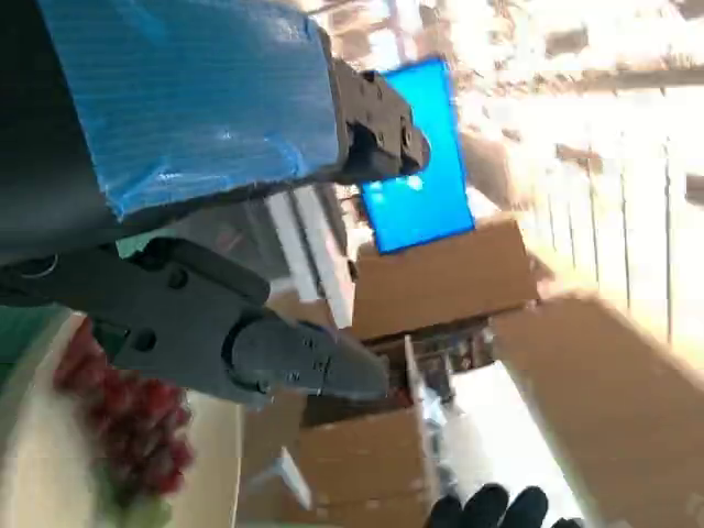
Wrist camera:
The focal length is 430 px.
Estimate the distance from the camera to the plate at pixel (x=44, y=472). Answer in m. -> approximately 0.27 m
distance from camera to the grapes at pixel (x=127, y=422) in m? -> approximately 0.32 m
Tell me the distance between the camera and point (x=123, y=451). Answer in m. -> approximately 0.32 m
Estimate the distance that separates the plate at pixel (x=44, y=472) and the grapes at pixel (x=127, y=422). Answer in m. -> approximately 0.06 m
